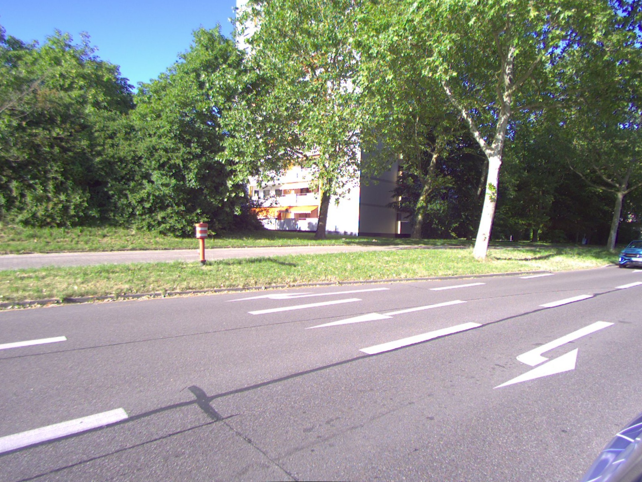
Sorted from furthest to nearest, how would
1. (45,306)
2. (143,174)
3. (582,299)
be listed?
1. (143,174)
2. (582,299)
3. (45,306)

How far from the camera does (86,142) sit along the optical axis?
56.0ft

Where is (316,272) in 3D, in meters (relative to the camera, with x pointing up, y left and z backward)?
(-0.92, 0.15, -12.25)

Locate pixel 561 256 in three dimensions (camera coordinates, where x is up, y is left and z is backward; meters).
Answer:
(-0.82, -13.75, -23.26)

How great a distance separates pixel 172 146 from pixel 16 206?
658 cm

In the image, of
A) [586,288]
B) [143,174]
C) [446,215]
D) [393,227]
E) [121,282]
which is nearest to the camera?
[121,282]

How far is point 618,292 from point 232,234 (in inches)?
616

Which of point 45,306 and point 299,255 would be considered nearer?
point 45,306

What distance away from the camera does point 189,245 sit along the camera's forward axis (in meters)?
16.9

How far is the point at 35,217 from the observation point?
15550mm

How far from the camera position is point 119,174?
17883mm

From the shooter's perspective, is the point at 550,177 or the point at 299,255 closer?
the point at 299,255

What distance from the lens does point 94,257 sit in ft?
41.4

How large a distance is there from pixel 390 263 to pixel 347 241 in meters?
7.95

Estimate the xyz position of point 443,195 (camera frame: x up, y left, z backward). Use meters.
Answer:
(4.23, -11.89, -39.10)

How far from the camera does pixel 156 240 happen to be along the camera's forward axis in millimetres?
16771

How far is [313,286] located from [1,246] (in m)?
10.8

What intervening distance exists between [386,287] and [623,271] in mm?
13412

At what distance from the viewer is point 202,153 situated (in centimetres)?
2020

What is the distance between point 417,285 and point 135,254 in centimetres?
954

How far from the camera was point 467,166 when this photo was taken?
4330cm

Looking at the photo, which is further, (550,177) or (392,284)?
(550,177)

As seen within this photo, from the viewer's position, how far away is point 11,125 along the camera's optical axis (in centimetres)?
1439
